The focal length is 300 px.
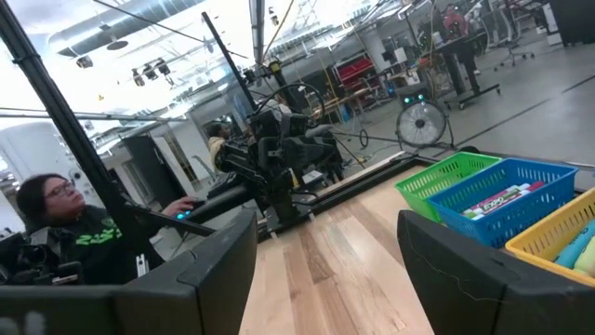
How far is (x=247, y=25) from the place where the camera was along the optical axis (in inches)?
154.62

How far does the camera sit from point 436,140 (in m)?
3.398

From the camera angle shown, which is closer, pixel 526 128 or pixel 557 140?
pixel 557 140

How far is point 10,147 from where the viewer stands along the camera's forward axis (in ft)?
10.448

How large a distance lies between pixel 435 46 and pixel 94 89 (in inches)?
180.37

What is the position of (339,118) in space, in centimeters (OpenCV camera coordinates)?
(56.9, -70.4, 420.5)

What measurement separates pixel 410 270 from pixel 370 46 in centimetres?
444.9

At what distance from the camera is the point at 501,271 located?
0.206 feet

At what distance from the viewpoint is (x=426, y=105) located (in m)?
3.384

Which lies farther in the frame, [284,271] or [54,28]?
[54,28]

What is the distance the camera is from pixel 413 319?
1.124 ft

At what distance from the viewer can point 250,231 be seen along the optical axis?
93 millimetres

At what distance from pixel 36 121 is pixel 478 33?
18.925 feet

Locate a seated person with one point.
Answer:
(56, 223)

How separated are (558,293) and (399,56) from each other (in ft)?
15.058

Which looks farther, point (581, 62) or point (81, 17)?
point (581, 62)

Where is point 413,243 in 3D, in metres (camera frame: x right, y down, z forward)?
(0.035, 0.023, 0.093)

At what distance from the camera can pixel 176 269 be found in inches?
2.55
